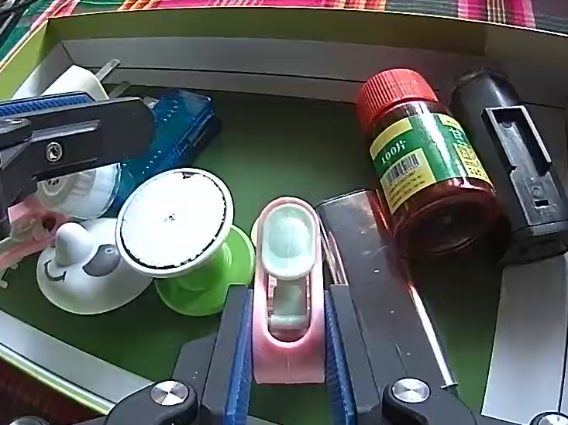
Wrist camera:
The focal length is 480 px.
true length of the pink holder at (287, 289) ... 1.9 inches
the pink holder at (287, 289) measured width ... 0.7 inches
